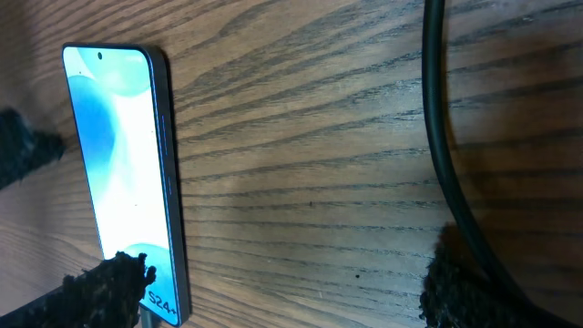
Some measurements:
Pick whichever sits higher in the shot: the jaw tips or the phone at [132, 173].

The phone at [132, 173] is higher in the shot.

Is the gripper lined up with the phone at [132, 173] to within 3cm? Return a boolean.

false

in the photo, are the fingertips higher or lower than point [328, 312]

In the photo, the fingertips appear higher than point [328, 312].

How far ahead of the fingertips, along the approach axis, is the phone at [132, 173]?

6.4cm in the pointing direction.

